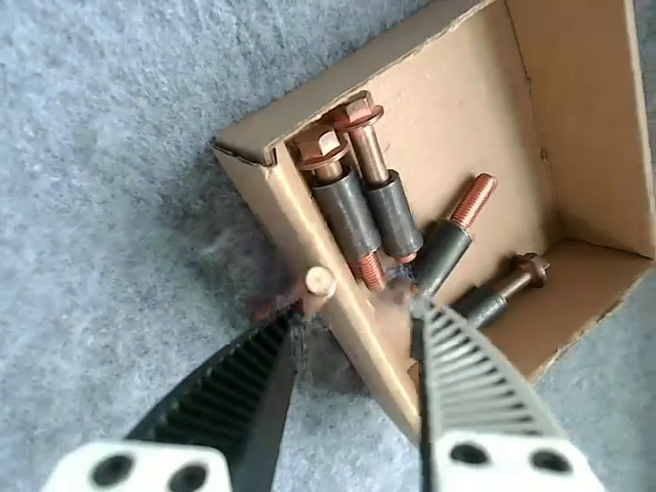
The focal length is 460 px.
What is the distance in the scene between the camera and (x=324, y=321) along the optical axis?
19.5cm

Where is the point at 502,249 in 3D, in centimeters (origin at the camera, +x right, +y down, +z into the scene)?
(9.1, 0.1, 24.0)

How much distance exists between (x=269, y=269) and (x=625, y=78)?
0.157m

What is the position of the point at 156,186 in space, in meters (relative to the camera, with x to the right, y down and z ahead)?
(-0.057, -0.020, 0.155)

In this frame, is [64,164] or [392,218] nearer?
[64,164]

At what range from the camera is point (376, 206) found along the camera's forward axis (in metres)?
0.178

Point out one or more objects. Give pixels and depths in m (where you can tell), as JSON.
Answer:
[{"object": "cardboard box", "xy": [308, 219], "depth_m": 0.130}, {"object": "copper bolt", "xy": [308, 291]}]

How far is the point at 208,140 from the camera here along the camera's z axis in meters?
0.159

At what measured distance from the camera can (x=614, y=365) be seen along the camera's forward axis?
0.322 metres

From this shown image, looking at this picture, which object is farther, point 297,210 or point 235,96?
point 235,96

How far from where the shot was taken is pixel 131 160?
15.0 centimetres

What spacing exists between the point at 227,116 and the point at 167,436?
11.2 centimetres

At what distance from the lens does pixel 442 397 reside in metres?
0.097

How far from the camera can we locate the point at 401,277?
0.205 metres

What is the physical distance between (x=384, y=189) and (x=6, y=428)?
15.4 cm

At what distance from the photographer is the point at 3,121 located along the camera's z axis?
132mm

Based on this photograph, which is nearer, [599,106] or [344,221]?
[344,221]
